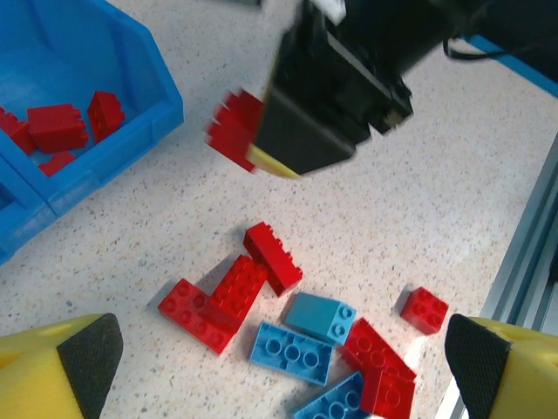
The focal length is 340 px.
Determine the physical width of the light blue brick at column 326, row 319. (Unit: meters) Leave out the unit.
0.034

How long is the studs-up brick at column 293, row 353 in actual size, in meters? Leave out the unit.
0.063

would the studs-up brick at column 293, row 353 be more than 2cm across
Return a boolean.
true

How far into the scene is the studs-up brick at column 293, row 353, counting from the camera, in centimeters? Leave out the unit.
27.5

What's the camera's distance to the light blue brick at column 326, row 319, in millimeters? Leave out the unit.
278

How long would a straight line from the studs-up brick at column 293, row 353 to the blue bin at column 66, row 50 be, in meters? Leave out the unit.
0.403

